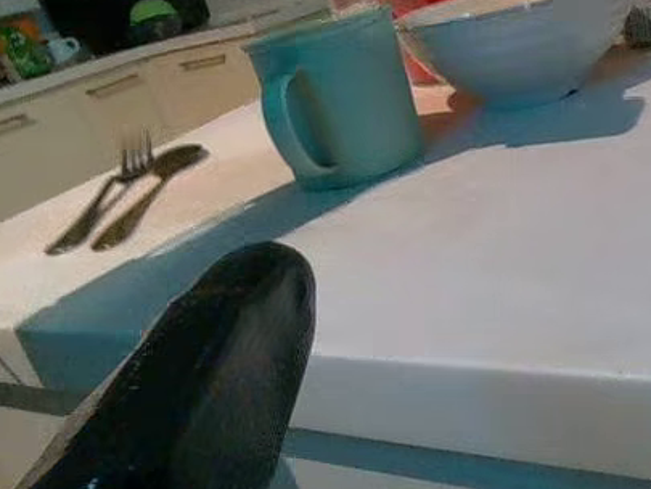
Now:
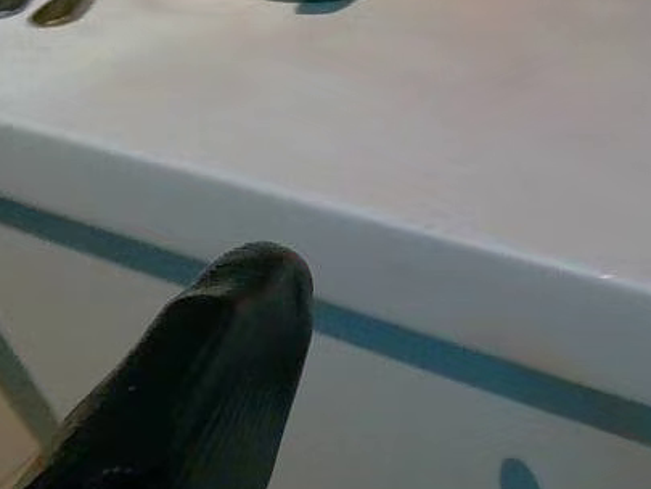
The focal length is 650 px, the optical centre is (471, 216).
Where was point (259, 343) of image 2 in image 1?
on the gripper
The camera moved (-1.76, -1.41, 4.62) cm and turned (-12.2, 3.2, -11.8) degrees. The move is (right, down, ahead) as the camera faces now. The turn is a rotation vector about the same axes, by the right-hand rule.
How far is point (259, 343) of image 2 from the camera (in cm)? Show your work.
Match in image 1: it moves with the camera, so can't triangulate
Depth by eye ≈ 8.0 cm
